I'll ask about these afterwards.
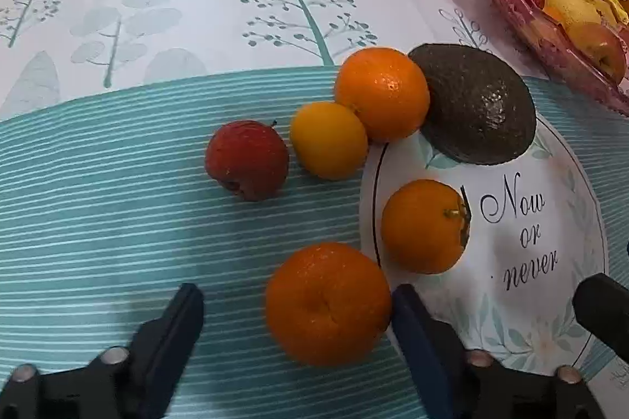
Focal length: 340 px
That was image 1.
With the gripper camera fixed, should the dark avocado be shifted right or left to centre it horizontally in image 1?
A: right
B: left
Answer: B
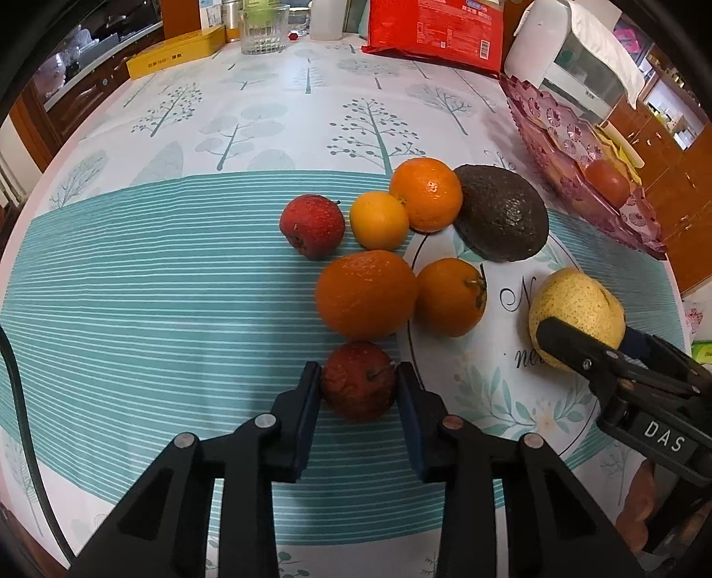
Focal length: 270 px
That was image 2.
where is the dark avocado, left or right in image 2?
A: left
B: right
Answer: B
